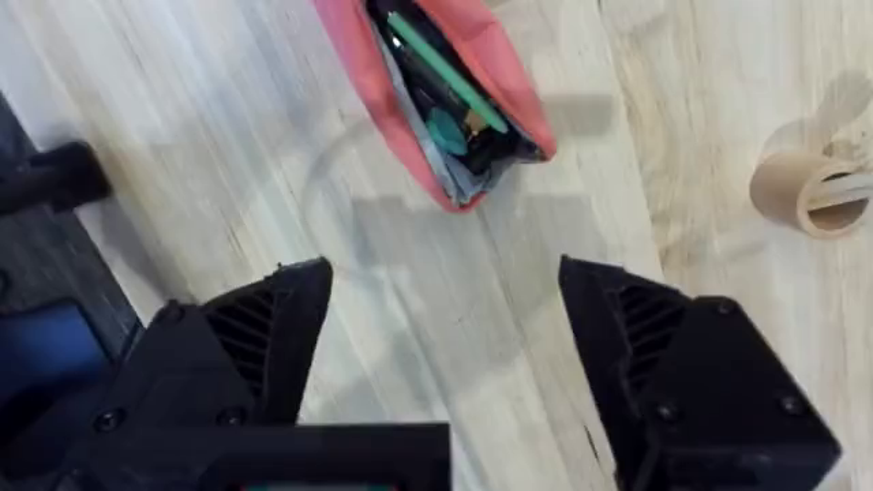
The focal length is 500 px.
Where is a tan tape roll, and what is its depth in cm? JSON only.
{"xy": [789, 176], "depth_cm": 37.3}
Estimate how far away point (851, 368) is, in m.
0.47
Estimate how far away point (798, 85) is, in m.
0.39
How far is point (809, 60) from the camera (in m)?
0.38
